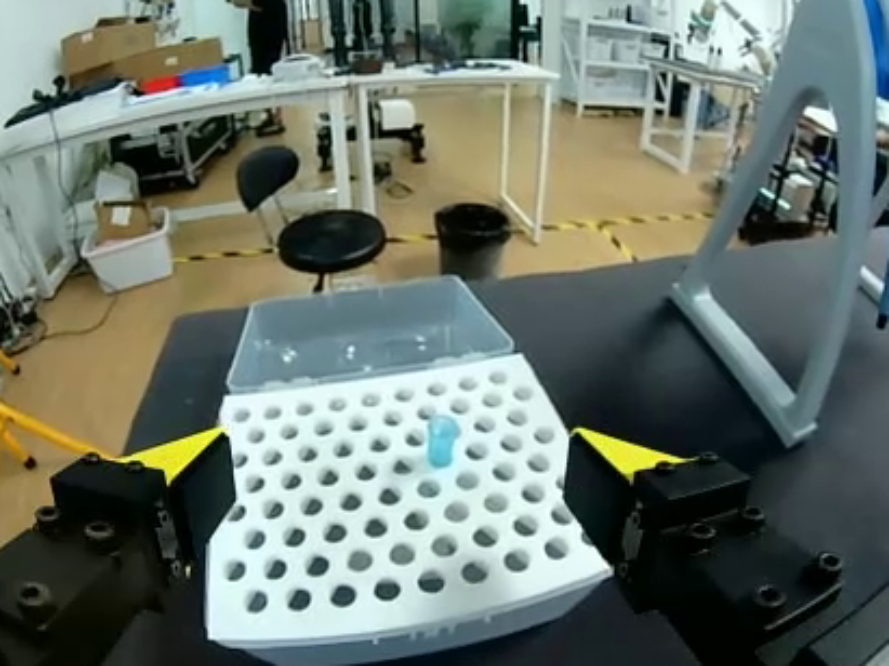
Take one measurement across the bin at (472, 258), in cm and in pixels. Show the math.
True span ~ 21.6 cm
Opposite edges: (440, 242), (505, 242)
Apparent span = 505 - 440 = 65 px
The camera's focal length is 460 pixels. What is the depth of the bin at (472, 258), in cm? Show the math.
Distance = focal length * true span / apparent span = 460 * 21.6 / 65 = 152.9 cm
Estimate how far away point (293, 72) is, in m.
1.48
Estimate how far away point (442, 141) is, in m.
3.33
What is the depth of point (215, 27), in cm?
470.8
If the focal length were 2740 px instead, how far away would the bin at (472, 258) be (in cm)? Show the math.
Distance = focal length * true span / apparent span = 2740 * 21.6 / 65 = 910.5 cm
